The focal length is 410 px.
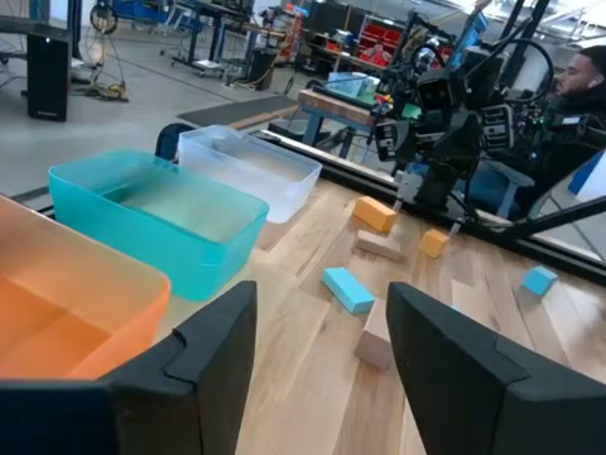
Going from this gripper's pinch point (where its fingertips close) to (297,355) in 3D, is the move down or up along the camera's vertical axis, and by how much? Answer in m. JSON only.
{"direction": "down", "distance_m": 0.087}

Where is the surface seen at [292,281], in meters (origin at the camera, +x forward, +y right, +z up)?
(0.439, -0.012, -0.058)

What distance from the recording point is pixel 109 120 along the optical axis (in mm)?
3407

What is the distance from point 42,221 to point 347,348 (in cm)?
26.8

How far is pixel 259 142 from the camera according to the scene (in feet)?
2.165

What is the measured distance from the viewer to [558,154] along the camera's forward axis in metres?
0.521

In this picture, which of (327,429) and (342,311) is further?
(342,311)

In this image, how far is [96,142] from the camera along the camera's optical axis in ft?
9.733

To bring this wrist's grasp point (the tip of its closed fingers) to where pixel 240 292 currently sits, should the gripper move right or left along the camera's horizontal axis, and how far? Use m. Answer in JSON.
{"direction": "left", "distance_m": 0.022}

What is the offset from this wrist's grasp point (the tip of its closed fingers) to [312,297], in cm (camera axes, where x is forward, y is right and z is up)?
(31.3, 0.2, -5.2)

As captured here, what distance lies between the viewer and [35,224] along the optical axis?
294mm

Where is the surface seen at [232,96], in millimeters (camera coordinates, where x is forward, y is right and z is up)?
(4531, -783, 1450)

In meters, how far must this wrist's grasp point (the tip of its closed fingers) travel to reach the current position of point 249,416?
0.203

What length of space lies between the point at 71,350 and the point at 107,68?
4.963m

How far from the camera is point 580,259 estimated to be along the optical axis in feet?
2.409

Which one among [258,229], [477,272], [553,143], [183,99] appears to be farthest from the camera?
[183,99]

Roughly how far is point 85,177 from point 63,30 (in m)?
3.378

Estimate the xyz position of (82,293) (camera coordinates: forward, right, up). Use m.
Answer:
(0.305, -0.168, -0.051)

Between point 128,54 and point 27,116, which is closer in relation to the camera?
point 27,116

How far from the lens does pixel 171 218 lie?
0.478 m

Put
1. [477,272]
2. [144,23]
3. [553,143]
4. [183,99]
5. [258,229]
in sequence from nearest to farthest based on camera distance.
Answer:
[258,229], [553,143], [477,272], [183,99], [144,23]

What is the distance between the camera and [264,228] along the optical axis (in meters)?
0.528

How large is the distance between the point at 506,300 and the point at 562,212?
0.243 meters

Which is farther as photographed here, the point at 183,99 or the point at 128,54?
the point at 128,54

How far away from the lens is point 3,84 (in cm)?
350.6

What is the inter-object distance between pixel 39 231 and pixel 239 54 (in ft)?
15.997

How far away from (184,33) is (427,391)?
5.734 meters
